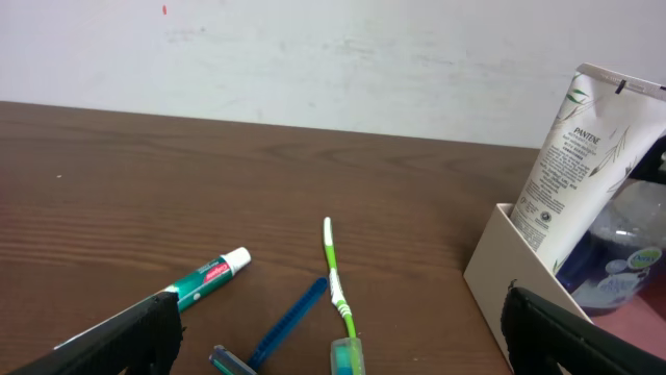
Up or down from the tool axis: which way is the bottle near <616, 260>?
Down
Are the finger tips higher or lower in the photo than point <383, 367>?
Higher
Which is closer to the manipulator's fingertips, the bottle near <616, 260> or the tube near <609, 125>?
The tube
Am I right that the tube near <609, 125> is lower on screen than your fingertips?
No
